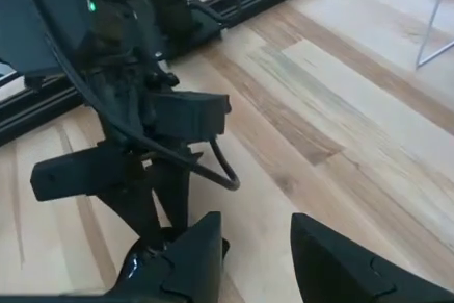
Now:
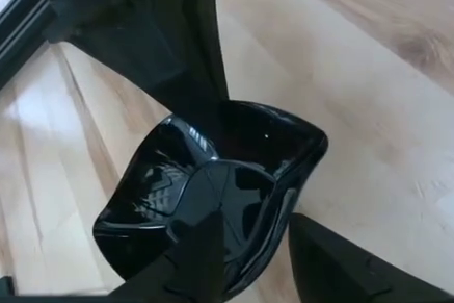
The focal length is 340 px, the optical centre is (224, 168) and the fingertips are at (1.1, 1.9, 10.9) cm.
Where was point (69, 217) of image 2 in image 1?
[51, 248]
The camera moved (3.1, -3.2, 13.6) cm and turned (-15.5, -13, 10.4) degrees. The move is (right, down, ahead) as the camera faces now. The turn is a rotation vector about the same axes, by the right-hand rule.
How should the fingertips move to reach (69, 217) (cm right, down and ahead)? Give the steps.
In image 1: (51, 248)
Lens distortion: small
Without the rotation = (51, 248) rotated by (15.5, 13, -10.4) degrees = (151, 172)
Disparity in x = 151 - 69 = 82 px
Pixels from centre = 151 - 224 = -73 px
Depth = (focal length * move right - pixels from centre * move ahead) / disparity = (340 * 3.1 - (-73) * 13.6) / 82 = (1054 - (-992.8)) / 82 = 2046.8 / 82 = 25.0 cm
Right of the camera = (x - centre x) * depth / focal length = (69 - 224) * 25.0 / 340 = -11.4 cm
Down from the camera = (y - centre y) * depth / focal length = (217 - 168) * 25.0 / 340 = 3.6 cm
From the fingertips = (right, down, depth) - fingertips = (-11.4, 3.6, 25.0) - (1.1, 1.9, 10.9) = (-12.5, 1.7, 14.1) cm
If I closed now, would that point be between the fingertips? no
